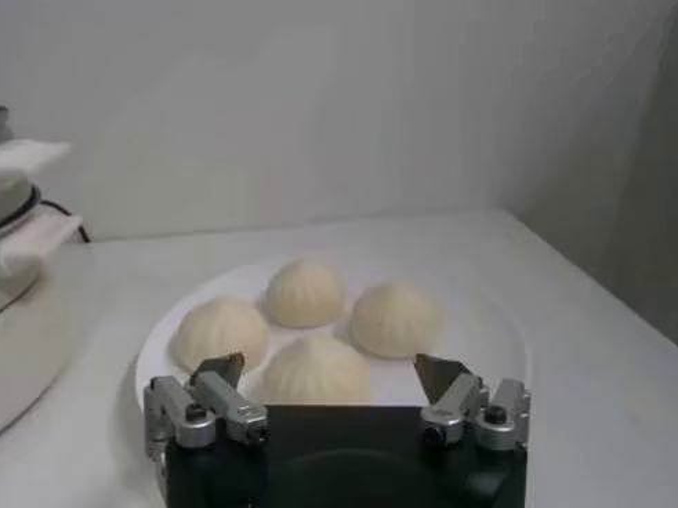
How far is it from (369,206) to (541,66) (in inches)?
11.00

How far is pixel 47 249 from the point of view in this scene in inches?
13.10

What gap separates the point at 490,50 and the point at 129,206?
529 millimetres

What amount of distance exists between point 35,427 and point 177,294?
210mm

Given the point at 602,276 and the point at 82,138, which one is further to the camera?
the point at 602,276

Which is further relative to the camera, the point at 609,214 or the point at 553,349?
the point at 609,214

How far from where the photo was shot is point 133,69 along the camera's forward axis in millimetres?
560

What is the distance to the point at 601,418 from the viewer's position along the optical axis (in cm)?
37.0

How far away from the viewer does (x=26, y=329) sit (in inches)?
13.11

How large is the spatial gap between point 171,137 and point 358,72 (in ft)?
0.86

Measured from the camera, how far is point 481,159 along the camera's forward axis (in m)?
0.63

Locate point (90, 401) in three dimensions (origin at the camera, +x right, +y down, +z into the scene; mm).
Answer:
(-212, 125, 369)

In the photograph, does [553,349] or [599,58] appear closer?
[553,349]

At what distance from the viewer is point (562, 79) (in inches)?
23.44

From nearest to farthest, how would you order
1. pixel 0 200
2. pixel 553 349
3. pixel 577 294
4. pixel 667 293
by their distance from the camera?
pixel 0 200 < pixel 553 349 < pixel 577 294 < pixel 667 293

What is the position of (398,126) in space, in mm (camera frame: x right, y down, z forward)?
(78, -170, 608)

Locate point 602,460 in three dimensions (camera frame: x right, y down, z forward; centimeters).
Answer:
(18.8, 14.8, 33.3)

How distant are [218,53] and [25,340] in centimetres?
40.2

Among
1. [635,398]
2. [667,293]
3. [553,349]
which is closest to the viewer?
[635,398]

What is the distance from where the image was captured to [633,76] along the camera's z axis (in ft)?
1.97

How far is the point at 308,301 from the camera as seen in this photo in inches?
16.65

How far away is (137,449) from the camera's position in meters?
0.32

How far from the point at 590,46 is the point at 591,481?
0.51 m
